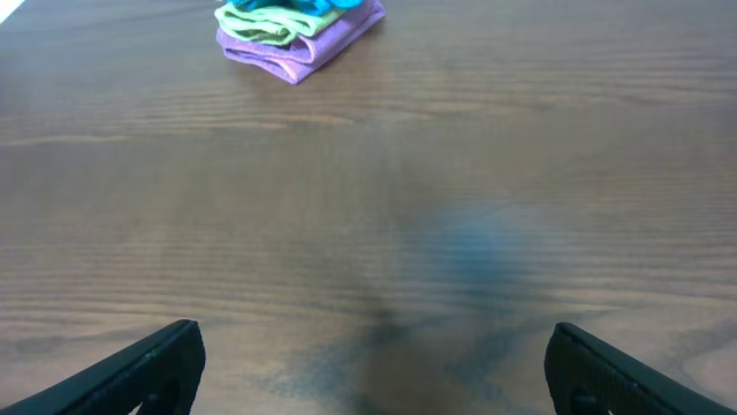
### Do I correct left or right to get aligned with the purple cloth at (295, 61)?
Horizontally, the purple cloth at (295, 61) is offset from the gripper to the left.

### How far does the lime-green cloth at (270, 24) sit to either side of the jaws?
With respect to the gripper tips, the lateral displacement of the lime-green cloth at (270, 24) is 97 mm to the left.

### In the wrist cam view, is the purple cloth at (295, 61) up or down from where the gripper points, and by how much?
On the wrist cam picture, the purple cloth at (295, 61) is away from where the fingers aim, vertically, by 40 mm up.

### Tell me whether the lime-green cloth at (270, 24) is above or below the gripper axis in the wrist view, and how far.
From the hand camera's perspective, the lime-green cloth at (270, 24) is offset from the gripper centerline by 73 mm up.

### In gripper-forward terms, how far away is the purple cloth at (295, 61) from the tips?
The purple cloth at (295, 61) lies ahead of the gripper tips, along the gripper axis, by 325 mm.

### What's the distance to the lime-green cloth at (270, 24) from the camera position?
The z-distance from the camera to the lime-green cloth at (270, 24) is 354 mm.

